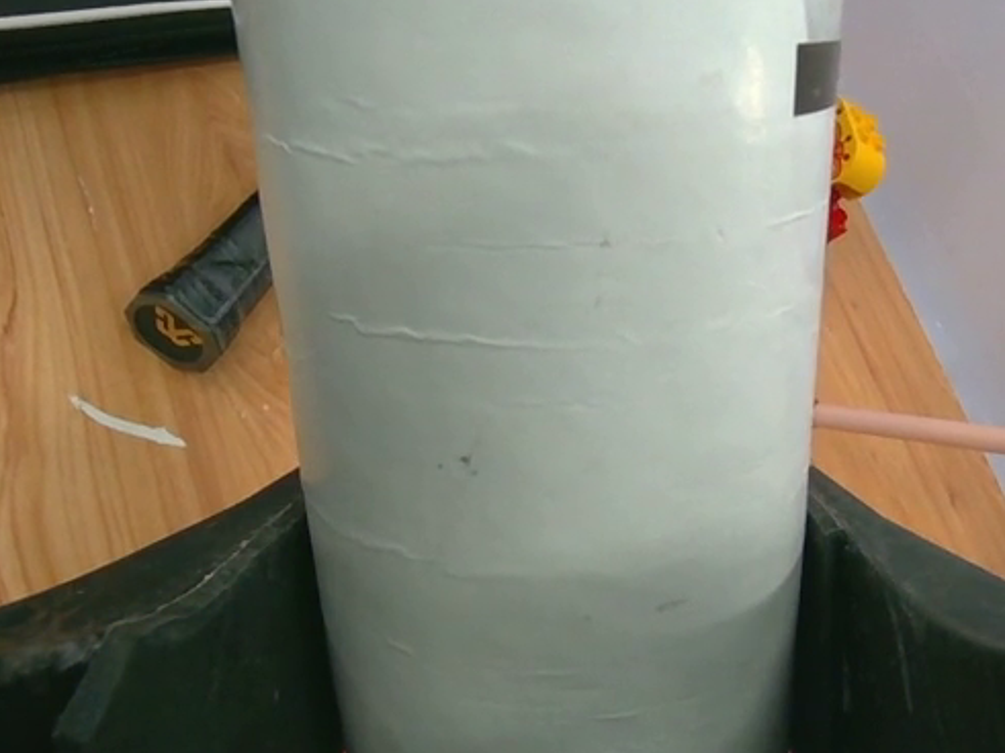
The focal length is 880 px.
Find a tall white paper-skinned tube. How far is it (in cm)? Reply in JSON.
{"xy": [541, 84], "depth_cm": 6.7}
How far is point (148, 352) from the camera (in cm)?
26.8
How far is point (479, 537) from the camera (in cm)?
8.0
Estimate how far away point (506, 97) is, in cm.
6.7
